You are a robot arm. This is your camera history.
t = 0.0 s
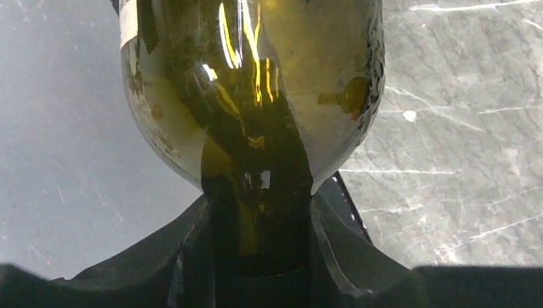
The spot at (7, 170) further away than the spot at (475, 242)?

Yes

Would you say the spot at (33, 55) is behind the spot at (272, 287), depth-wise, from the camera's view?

Yes

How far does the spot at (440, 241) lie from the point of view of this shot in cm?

34.5 cm

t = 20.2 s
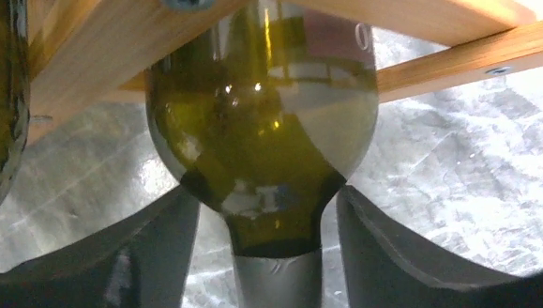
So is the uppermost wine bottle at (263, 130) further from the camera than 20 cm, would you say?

No

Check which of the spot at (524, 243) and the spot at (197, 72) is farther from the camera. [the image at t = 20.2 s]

The spot at (524, 243)

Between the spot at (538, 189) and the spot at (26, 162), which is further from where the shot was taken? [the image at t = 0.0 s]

The spot at (26, 162)

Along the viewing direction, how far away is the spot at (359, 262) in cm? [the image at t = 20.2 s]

10.5 cm

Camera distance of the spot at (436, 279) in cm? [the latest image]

6.6 cm

